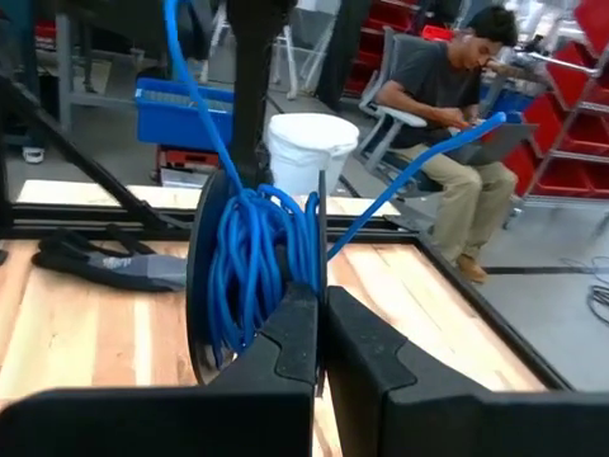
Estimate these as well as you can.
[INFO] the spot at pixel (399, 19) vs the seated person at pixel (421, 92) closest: The seated person at pixel (421, 92)
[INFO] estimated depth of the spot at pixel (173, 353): 0.5 m
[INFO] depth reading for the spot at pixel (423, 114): 2.0 m
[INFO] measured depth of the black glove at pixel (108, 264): 0.5 m
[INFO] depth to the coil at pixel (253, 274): 0.1 m
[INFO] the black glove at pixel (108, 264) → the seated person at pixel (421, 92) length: 1.9 m
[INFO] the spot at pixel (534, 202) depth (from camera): 3.0 m
